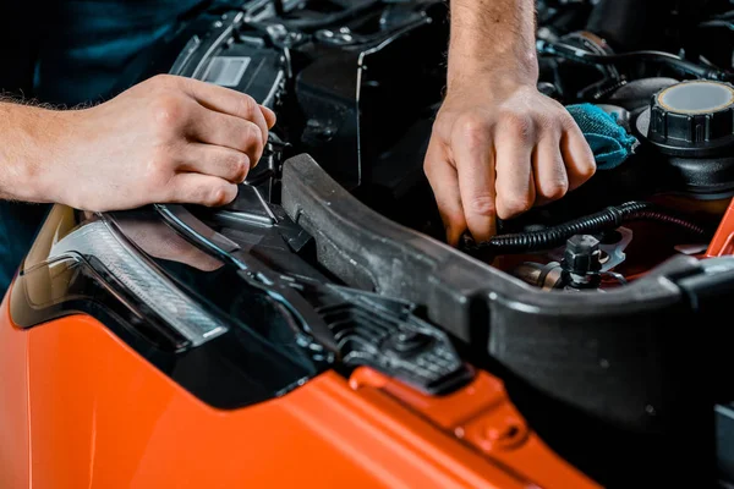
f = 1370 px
- Say the depth of the white label sticker. Give it in centimetres. Format: JSON
- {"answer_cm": 118.9}
